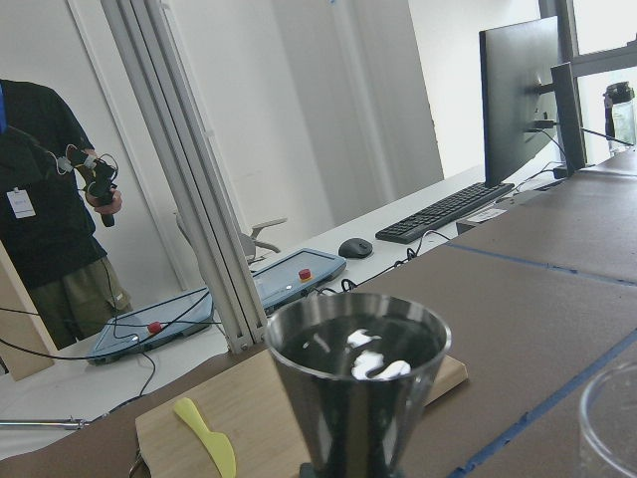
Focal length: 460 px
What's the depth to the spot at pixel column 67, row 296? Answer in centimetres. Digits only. 151.0
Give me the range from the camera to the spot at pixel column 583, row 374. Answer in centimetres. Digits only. 44.6
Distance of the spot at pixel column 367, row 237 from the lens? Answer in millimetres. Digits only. 1340
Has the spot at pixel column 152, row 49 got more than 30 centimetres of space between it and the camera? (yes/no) Yes.
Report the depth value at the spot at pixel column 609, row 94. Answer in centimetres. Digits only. 120.0
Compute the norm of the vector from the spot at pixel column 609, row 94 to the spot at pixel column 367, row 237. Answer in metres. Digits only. 0.733
